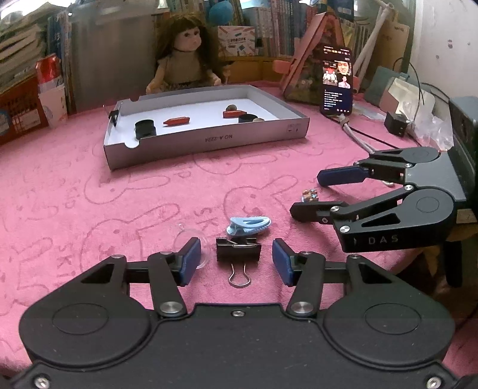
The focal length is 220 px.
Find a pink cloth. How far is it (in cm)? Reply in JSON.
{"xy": [90, 185], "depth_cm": 22.8}
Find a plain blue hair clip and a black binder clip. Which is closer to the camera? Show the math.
Plain blue hair clip: pixel (249, 225), depth ≈ 18.1 cm
Black binder clip: pixel (238, 250), depth ≈ 15.8 cm
Comparison: 15.8 < 18.1
Closer: black binder clip
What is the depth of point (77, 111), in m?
0.45
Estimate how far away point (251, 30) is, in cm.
54.0
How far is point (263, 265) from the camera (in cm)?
16.7
